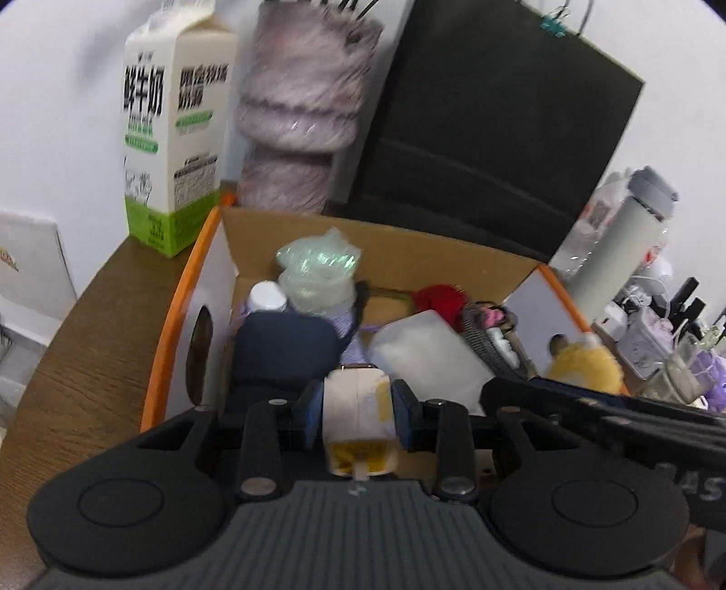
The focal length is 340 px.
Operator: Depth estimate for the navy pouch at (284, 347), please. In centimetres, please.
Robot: I'd estimate 21.0 centimetres.
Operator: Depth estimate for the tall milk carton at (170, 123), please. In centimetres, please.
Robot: I'd estimate 20.1 centimetres.
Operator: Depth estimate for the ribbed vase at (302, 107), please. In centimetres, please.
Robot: I'd estimate 26.7 centimetres.
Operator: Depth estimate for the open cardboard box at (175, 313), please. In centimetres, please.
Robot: I'd estimate 15.8 centimetres.
